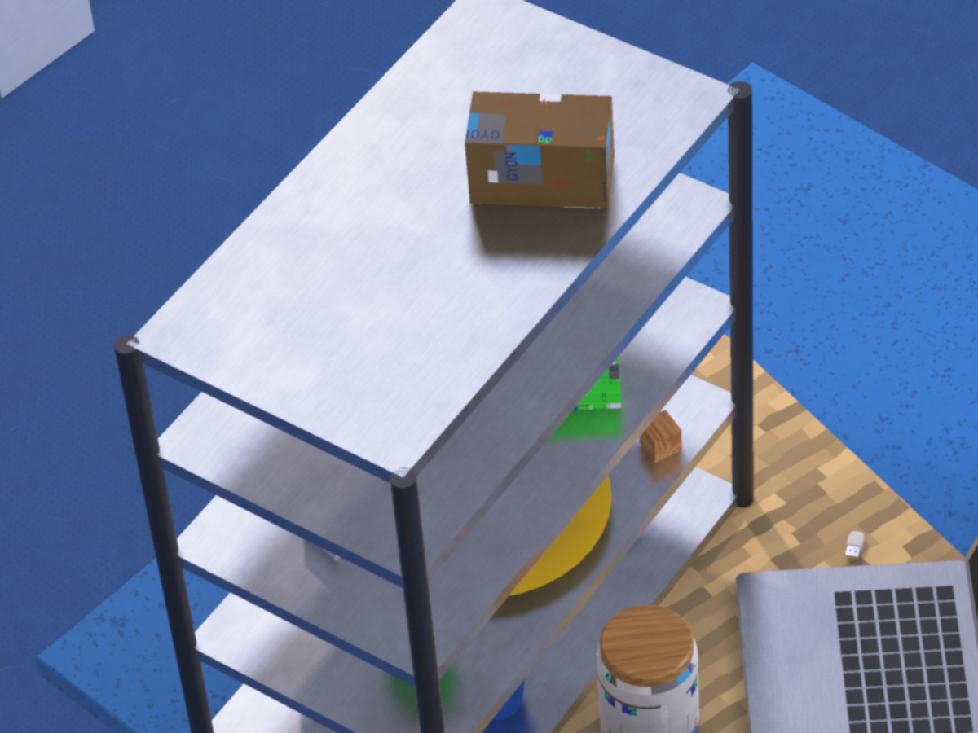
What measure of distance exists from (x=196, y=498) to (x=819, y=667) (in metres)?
1.48

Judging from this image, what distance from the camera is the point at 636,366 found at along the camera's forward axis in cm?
323.3

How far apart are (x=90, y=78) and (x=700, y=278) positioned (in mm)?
1716

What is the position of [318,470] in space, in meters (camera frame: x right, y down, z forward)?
(-0.141, 0.086, 2.998)

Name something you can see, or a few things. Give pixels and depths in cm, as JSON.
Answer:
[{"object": "jar", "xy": [648, 673], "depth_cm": 316.7}, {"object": "block", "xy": [662, 437], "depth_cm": 331.2}]

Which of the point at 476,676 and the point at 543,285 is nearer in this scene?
the point at 543,285

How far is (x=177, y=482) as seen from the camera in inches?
183.49

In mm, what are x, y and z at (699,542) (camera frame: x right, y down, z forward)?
(200, 167, 3435)

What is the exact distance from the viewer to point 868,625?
336.0 cm

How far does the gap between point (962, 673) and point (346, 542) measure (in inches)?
26.69

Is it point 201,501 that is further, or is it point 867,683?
point 201,501

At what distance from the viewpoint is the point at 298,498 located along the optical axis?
2979mm

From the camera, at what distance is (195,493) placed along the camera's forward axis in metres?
4.65

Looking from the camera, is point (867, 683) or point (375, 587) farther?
point (867, 683)

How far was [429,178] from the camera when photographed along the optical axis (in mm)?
3031

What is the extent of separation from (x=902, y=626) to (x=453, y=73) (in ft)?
2.26

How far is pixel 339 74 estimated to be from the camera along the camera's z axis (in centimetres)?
515.3

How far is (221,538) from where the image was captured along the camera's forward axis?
10.259ft
